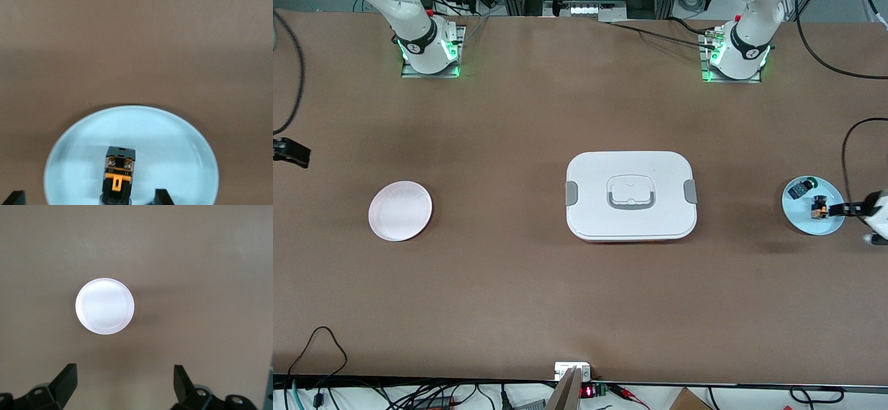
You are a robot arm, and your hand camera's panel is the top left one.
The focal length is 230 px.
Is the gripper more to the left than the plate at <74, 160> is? no
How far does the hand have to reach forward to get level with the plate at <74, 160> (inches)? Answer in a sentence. The along-axis distance from the fingertips to the plate at <74, 160> works out to 4 in.
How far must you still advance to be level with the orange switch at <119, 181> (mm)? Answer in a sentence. The orange switch at <119, 181> lies ahead of the gripper tips, along the gripper axis, by 63 mm.
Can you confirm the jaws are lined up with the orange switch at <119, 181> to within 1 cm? no
